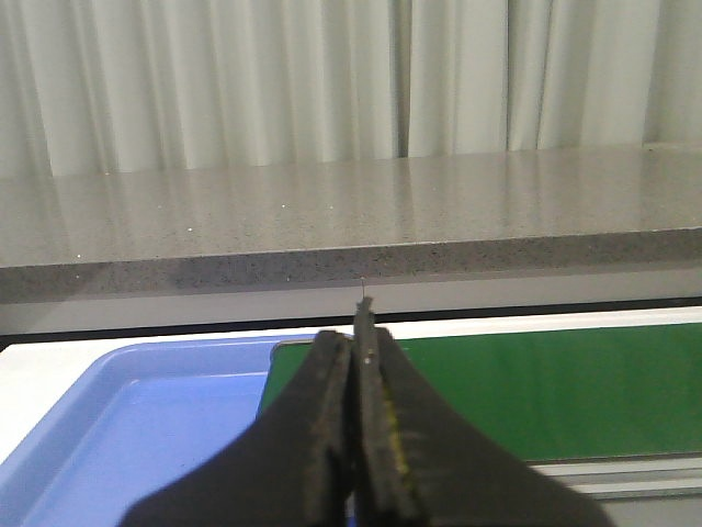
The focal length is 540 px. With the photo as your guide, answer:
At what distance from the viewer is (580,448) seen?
308 mm

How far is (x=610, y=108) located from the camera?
101.8cm

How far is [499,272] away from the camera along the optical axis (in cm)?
61.4

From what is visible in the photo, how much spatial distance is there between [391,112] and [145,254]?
55.8cm

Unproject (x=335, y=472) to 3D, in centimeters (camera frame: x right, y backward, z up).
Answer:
(-0.2, -6.3, -2.7)

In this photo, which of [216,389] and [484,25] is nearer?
[216,389]

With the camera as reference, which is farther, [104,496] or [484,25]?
[484,25]

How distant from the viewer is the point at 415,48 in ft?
3.242

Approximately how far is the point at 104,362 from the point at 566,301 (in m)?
0.493

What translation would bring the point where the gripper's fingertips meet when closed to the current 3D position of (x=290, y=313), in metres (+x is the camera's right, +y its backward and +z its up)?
(-0.071, -0.515, -0.051)

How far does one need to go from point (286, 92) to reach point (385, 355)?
3.247 feet

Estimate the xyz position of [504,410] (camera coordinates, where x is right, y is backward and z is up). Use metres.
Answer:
(0.097, -0.347, -0.107)

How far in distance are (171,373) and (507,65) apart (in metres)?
0.799

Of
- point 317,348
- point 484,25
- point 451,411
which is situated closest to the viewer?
point 451,411

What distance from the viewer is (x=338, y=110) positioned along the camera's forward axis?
3.323 feet

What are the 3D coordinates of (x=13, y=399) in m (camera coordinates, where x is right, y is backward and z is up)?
(-0.314, -0.508, -0.146)

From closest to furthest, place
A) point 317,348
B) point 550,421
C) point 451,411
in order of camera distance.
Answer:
point 451,411 → point 317,348 → point 550,421

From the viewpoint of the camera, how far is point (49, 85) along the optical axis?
1050 millimetres

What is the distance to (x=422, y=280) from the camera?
2.025 feet

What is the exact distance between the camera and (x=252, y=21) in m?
0.996

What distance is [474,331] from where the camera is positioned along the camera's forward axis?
59.1 centimetres

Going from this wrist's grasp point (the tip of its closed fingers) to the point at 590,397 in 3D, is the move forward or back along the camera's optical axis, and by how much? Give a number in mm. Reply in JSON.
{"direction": "forward", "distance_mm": 236}

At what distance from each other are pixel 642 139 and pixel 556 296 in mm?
577

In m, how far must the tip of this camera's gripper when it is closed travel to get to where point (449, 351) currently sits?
0.318

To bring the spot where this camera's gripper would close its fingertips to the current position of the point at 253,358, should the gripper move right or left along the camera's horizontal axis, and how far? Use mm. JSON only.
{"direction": "left", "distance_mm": 95}

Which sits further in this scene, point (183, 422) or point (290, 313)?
point (290, 313)

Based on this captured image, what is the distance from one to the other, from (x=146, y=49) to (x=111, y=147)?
0.206 m
